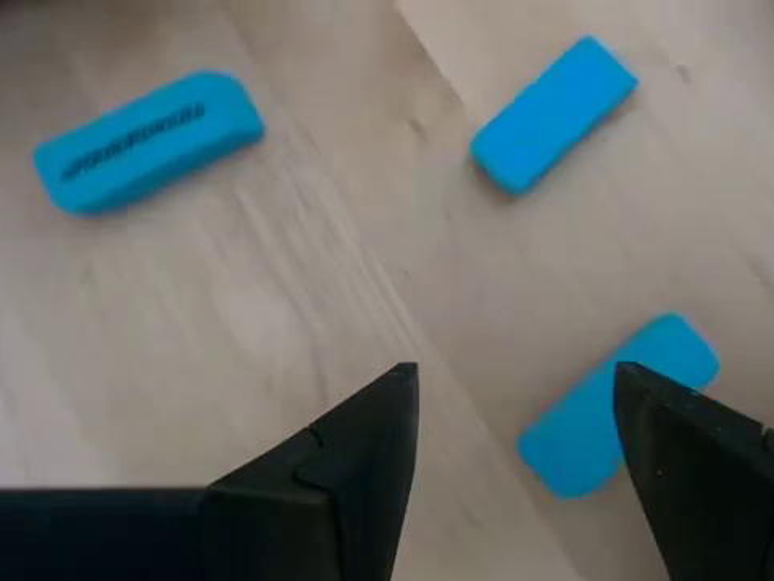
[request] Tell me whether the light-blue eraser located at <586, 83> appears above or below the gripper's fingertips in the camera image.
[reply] Above.
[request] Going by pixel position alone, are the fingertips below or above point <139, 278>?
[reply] Below.
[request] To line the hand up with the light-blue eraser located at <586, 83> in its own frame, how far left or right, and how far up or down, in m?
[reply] Right: 0.03 m and up: 0.06 m.
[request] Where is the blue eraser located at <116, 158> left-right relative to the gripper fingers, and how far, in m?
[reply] Left: 0.11 m.
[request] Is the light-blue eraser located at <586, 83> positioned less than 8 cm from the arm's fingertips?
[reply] No.
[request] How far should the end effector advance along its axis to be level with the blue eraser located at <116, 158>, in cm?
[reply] 5 cm.
